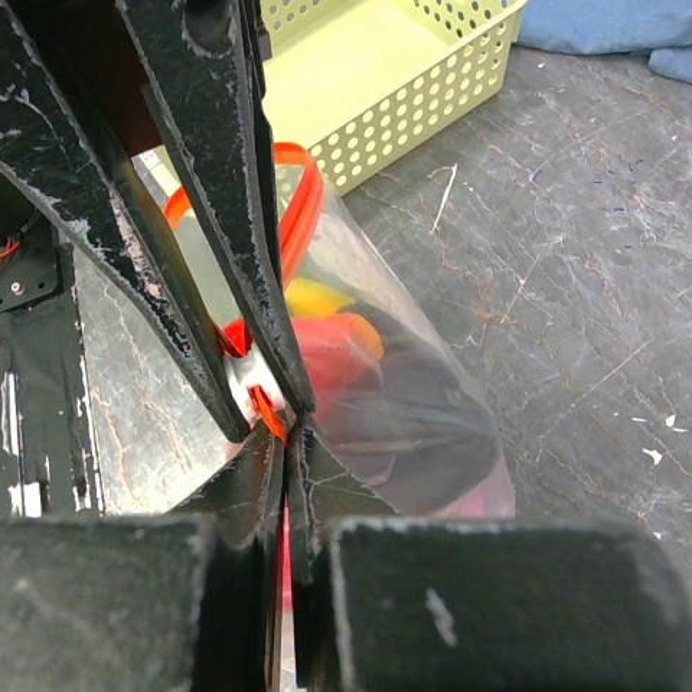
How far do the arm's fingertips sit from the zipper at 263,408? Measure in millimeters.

The zipper at 263,408 is 35 mm away.

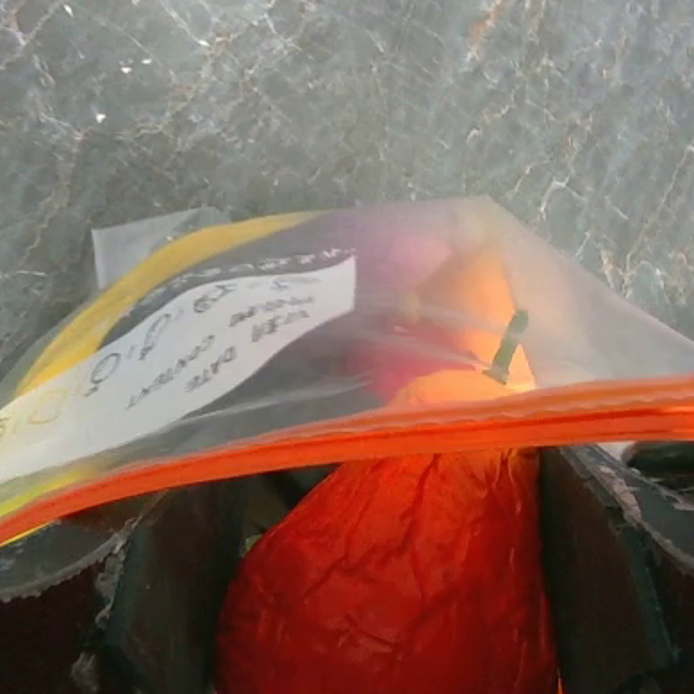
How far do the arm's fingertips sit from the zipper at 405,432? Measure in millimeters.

The zipper at 405,432 is 59 mm away.

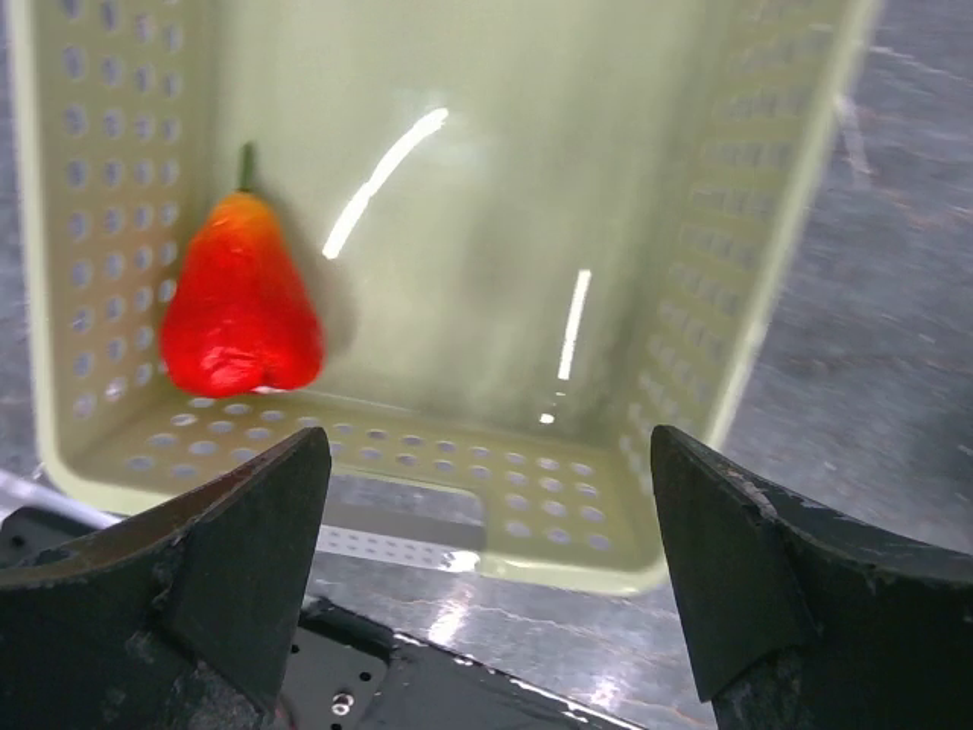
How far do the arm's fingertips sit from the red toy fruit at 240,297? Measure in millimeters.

The red toy fruit at 240,297 is 106 mm away.

